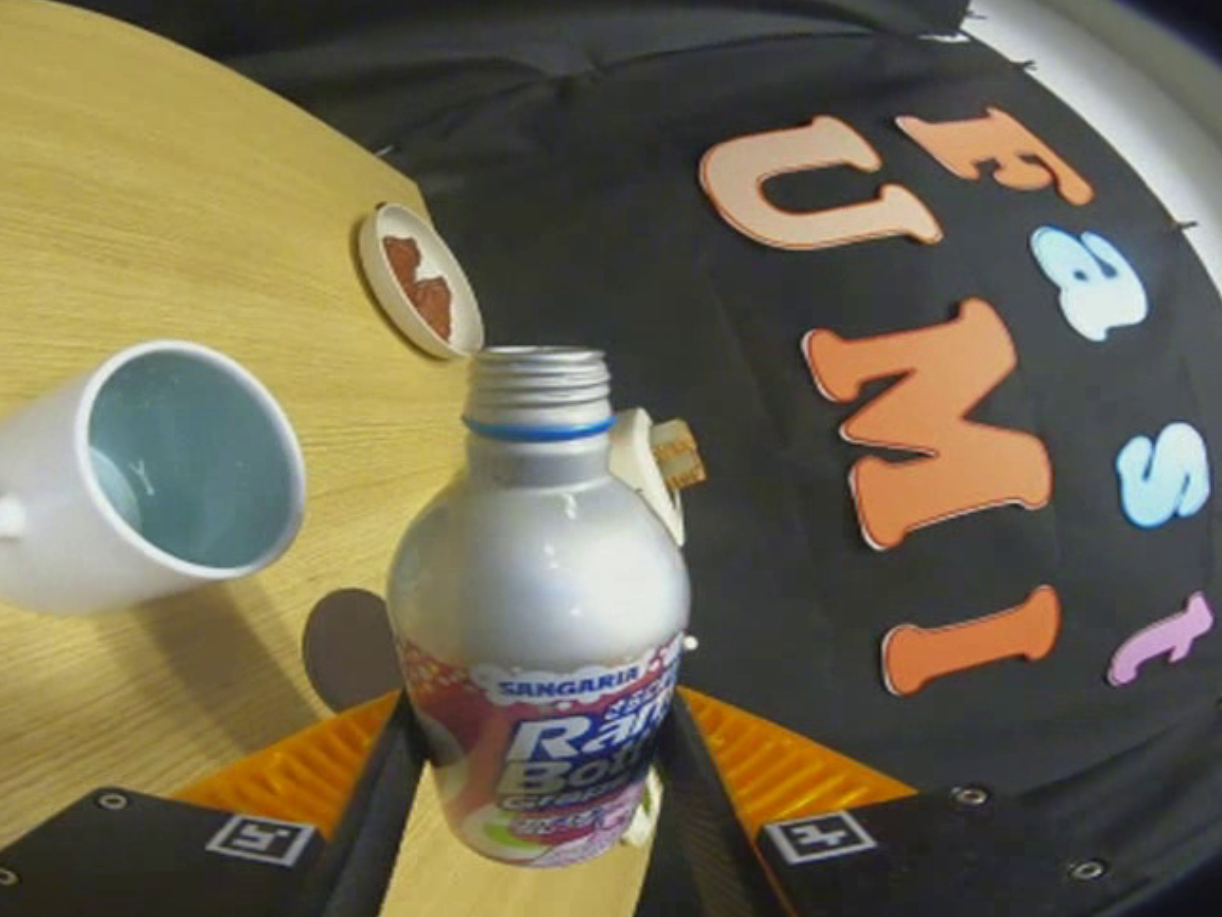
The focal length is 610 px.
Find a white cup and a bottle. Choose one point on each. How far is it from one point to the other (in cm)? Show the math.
White cup: at (129, 477), depth ≈ 19.7 cm
Bottle: at (537, 614), depth ≈ 10.4 cm
Offset in the image plane ≈ 15.5 cm
Depth offset = 19.7 − 10.4 = 9.3 cm
Straight-line distance = √(offset in the image plane² + depth offset²) = √(15.5² + 9.3²) = 18.1 cm
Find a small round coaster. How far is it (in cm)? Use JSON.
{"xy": [422, 280], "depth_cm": 63.1}
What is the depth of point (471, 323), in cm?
72.0
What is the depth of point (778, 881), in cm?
5.9
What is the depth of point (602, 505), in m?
0.113
